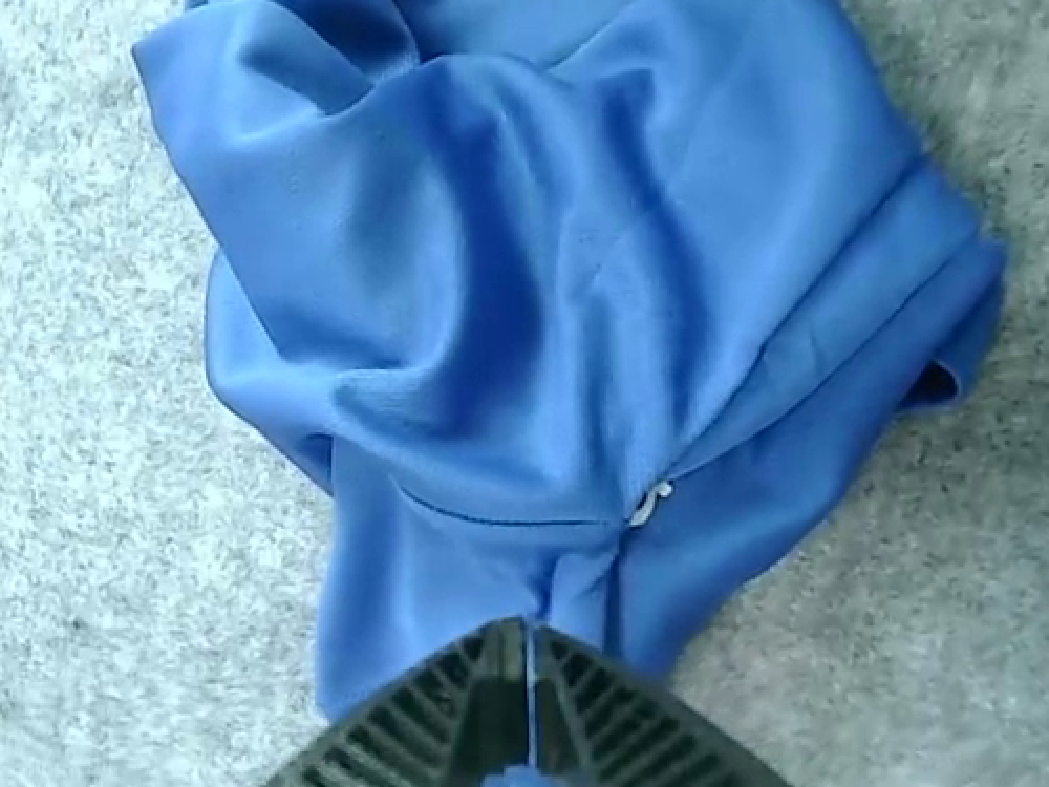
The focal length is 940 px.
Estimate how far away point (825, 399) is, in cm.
18.2
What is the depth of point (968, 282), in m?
0.178
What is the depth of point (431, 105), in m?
0.194
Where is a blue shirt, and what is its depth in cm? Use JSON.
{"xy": [544, 294], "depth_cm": 19.1}
